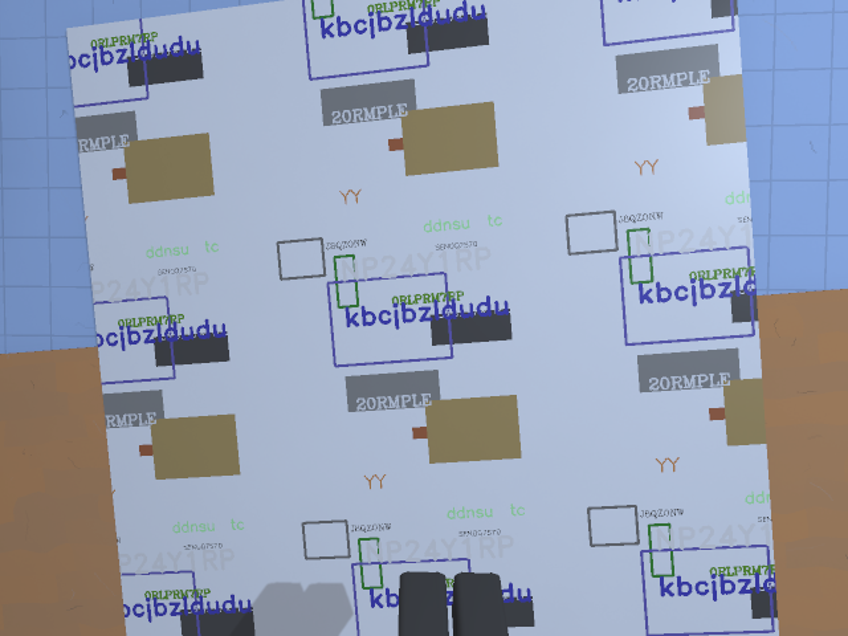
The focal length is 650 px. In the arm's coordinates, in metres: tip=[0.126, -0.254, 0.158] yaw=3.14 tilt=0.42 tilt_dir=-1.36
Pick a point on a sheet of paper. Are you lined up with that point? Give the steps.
Sheet of paper: at (428, 314)
Going straight down, the gripper lands at: (454, 501)
Gap right in the image ~ -0.009 m
Gap up in the image ~ 0.059 m
Image right, in the arm's axes = (cos(yaw), sin(yaw)) = (cos(3.14), sin(3.14)) = (-1.000, 0.002)
Image up, in the arm's axes = (-sin(yaw), cos(yaw)) = (-0.002, -1.000)
Move = gap right * image right + gap up * image up = -0.009 * (-1.000, 0.002) + 0.059 * (-0.002, -1.000) = (0.009, -0.059) m
Goal = tip + move = (0.126, -0.254) + (0.009, -0.059) = (0.135, -0.313) m
Length of the move = sqrt(0.009**2 + (-0.059)**2) = 0.060 m
Lined up (within 0.02 m)? 0.060 >= 0.02, so no
